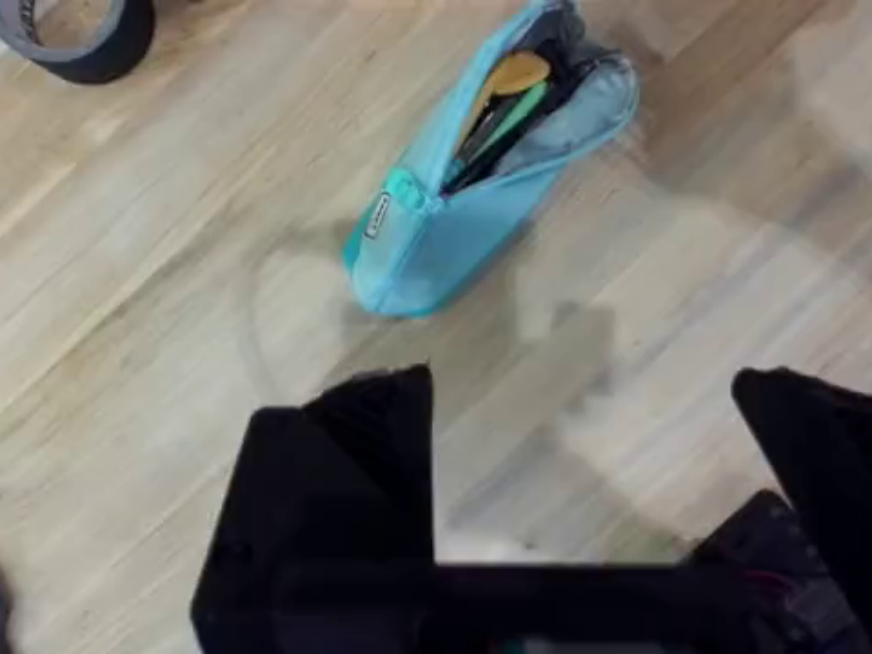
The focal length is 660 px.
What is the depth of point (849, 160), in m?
0.490
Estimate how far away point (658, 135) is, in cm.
48.4
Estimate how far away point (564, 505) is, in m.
0.502
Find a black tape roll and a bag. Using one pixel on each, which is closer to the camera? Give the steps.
Black tape roll: pixel (95, 62), depth ≈ 43.6 cm
Bag: pixel (429, 235), depth ≈ 39.4 cm
Depths: 39.4 < 43.6
Closer to the camera: bag
